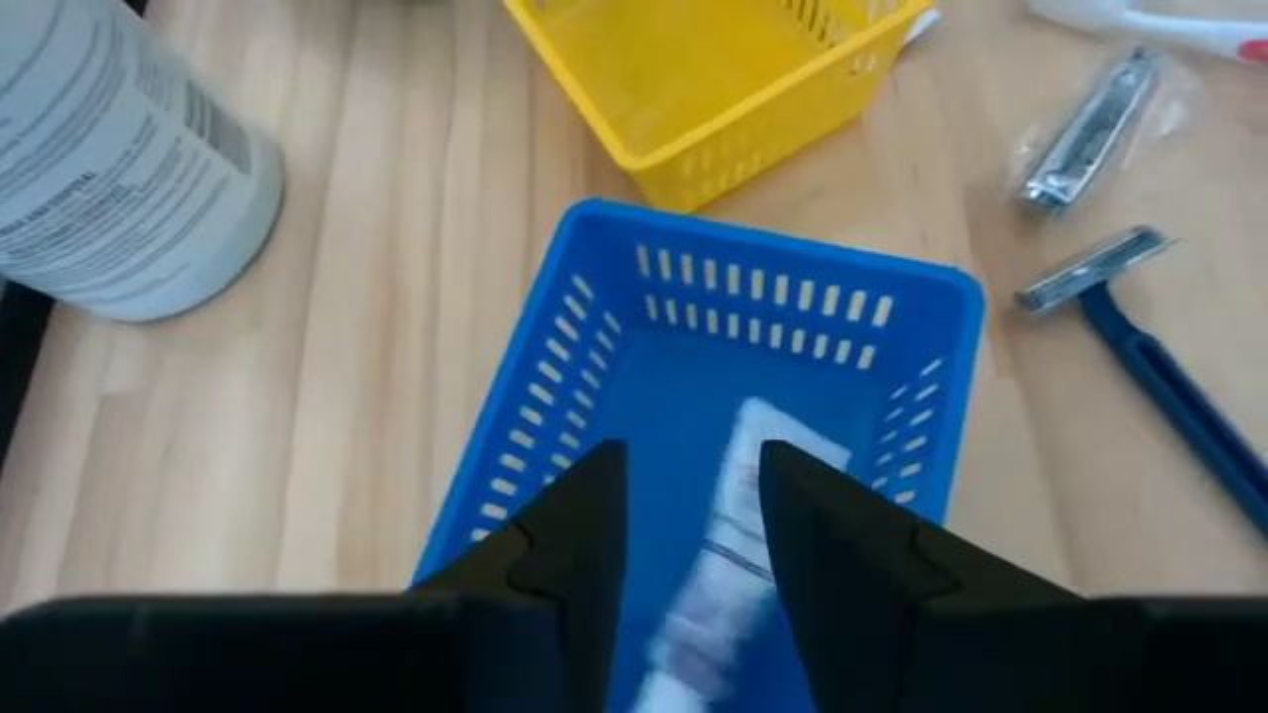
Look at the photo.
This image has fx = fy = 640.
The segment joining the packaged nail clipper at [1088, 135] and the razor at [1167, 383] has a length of 9 centimeters.
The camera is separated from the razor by 19 centimeters.
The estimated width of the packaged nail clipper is 3 centimeters.
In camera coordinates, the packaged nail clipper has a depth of 22 centimeters.
